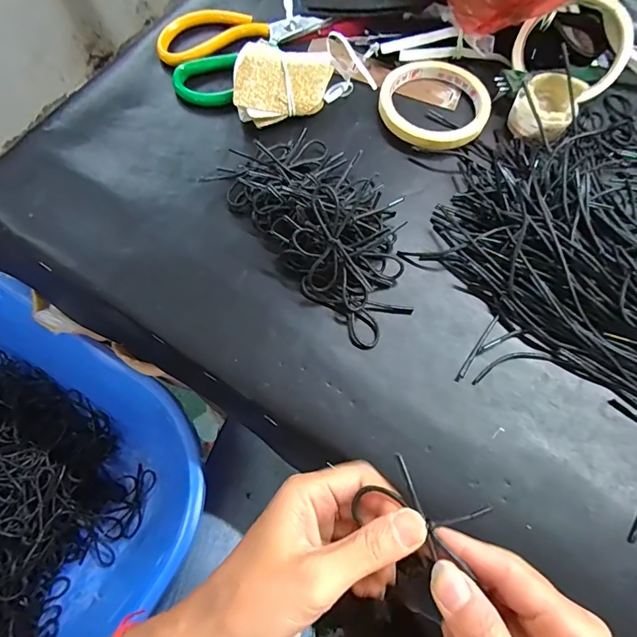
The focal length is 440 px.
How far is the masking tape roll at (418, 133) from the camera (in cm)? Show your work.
Edges: (377, 105), (491, 105)
Actual size ≈ 9.9 cm
Size in pixels = 491 - 377 = 114 px
Distance = focal length × actual size / size in pixels = 440 × 9.9 / 114 = 38.2 cm
